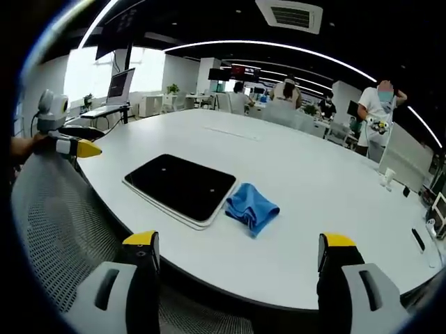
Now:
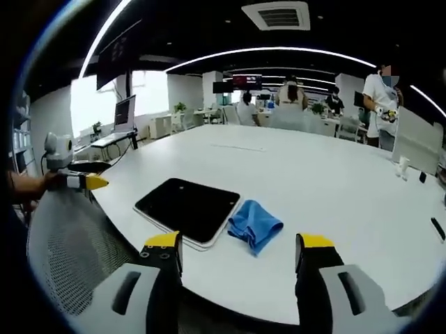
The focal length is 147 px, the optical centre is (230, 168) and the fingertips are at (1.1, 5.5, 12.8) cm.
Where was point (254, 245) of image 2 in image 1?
[254, 226]
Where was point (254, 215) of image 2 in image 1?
[253, 197]
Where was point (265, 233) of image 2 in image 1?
[264, 216]
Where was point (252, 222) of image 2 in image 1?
[252, 204]
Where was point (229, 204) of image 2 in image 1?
[225, 186]
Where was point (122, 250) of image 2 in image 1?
[109, 226]
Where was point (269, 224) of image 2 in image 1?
[266, 208]
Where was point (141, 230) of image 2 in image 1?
[130, 205]
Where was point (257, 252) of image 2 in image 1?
[256, 234]
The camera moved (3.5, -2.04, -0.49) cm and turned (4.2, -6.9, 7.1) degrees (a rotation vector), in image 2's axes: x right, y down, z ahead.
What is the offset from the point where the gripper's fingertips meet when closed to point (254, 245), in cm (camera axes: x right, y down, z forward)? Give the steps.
In image 1: (254, 226)
Lens distortion: significant, but it mostly cancels in the depth
Without the rotation = (254, 226) rotated by (-4.2, 6.9, -7.1) degrees = (282, 236)
Shift in x = 282 - 254 = 28 px
Pixels from centre = 282 - 230 = 52 px
Depth = (focal length × move right - pixels from centre × move ahead) / shift = (147 × 3.5 - 52 × (-0.49)) / 28 = (514.5 - (-25.48)) / 28 = 539.98 / 28 = 19.3 cm
Right of the camera ≈ 3.5 cm
Down from the camera ≈ 11.3 cm
Offset = (right, down, depth) - fingertips = (3.5, 11.3, 19.3) - (1.1, 5.5, 12.8) = (2.4, 5.8, 6.5) cm
Between the fingers? no
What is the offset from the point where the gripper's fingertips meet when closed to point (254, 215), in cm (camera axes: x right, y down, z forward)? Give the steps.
In image 1: (253, 197)
Lens distortion: small
Without the rotation = (253, 197) rotated by (-4.2, 6.9, -7.1) degrees = (276, 205)
Shift in x = 276 - 254 = 22 px
Pixels from centre = 276 - 230 = 46 px
Depth = (focal length × move right - pixels from centre × move ahead) / shift = (147 × 3.5 - 46 × (-0.49)) / 22 = (514.5 - (-22.54)) / 22 = 537.04 / 22 = 24.4 cm
Right of the camera ≈ 4.1 cm
Down from the camera ≈ 8.1 cm
Offset = (right, down, depth) - fingertips = (4.1, 8.1, 24.4) - (1.1, 5.5, 12.8) = (3.0, 2.6, 11.6) cm
Between the fingers? no
